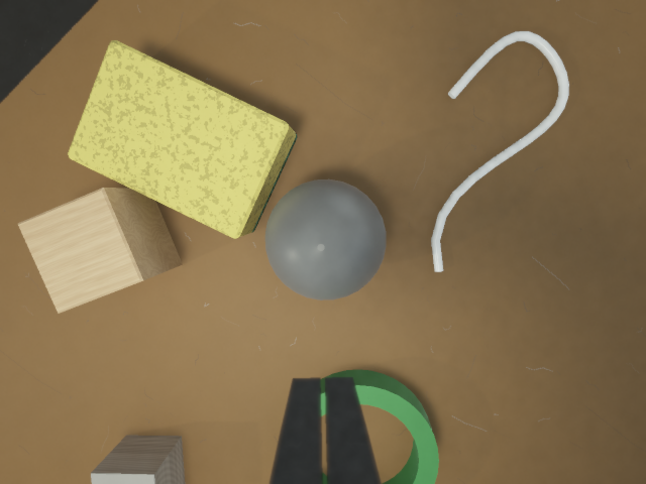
In this picture, how far from the camera is the sponge at <181, 141>? (Unit: m)
0.234
What's the camera's distance to the point at <45, 344>? (Unit: m)
0.298
which is deeper the point at <570, 135> or the ball at <325, 239>
point at <570, 135>
At what distance from the camera does the block at <99, 245> appear? (Unit: m)
0.228
Need depth of the point at <561, 368> from the camera. (Unit: m)
0.274
Along the viewing direction, how far away is the point at <44, 459>? (Unit: m)
0.309
